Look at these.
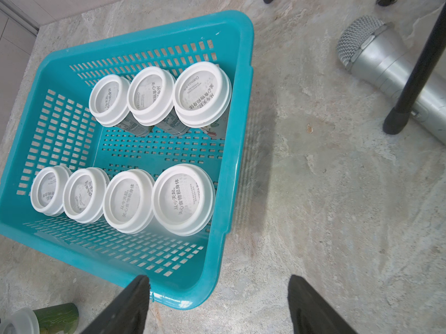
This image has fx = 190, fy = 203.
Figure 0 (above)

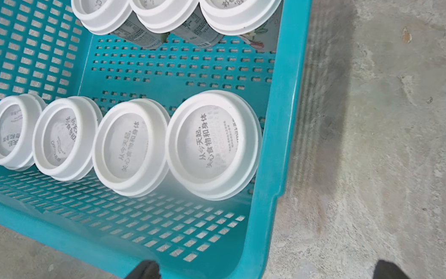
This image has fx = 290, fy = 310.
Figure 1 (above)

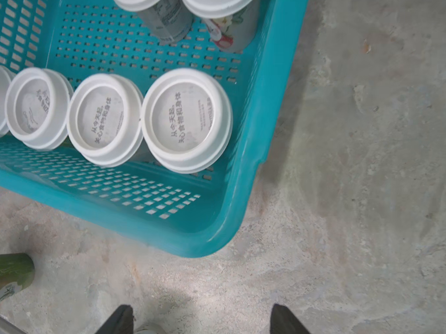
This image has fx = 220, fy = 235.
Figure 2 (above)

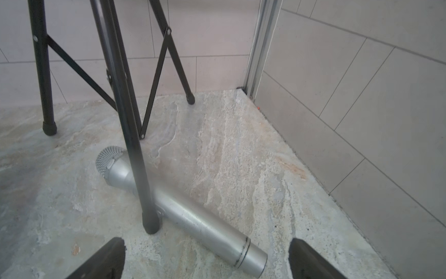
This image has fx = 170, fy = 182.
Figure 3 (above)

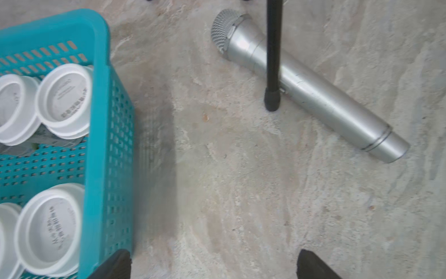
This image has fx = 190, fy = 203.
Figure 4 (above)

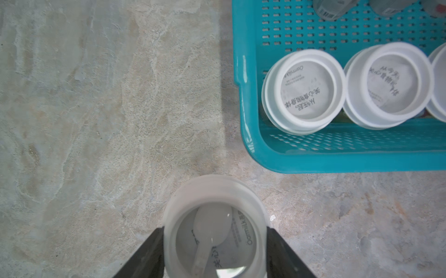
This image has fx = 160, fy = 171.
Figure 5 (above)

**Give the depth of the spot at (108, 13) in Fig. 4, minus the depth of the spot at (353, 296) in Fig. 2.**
4.7 inches

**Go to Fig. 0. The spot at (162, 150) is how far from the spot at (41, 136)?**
7.8 inches

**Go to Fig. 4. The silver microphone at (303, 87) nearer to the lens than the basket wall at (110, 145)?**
no

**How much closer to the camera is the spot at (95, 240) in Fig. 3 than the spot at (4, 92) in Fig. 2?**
1.2 inches

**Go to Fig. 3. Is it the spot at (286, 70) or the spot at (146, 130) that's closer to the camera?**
the spot at (146, 130)

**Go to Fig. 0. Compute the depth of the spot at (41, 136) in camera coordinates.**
12.0 inches

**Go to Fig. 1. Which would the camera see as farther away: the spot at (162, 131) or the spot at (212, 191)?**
the spot at (162, 131)

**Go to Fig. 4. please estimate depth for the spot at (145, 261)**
8.3 inches

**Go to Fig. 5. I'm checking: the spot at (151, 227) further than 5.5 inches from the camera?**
yes

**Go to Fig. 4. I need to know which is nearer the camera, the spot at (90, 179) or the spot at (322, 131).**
the spot at (90, 179)

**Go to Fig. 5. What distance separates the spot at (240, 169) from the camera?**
8.4 inches

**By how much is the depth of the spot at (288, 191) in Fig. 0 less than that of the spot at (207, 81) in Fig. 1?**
2.7 inches

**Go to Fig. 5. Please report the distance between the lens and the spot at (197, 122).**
8.4 inches

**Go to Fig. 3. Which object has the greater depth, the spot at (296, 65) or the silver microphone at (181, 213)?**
the spot at (296, 65)

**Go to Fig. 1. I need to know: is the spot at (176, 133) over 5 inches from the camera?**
yes

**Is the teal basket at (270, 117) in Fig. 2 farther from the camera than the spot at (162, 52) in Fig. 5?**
no

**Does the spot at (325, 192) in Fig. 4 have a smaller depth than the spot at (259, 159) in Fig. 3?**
yes

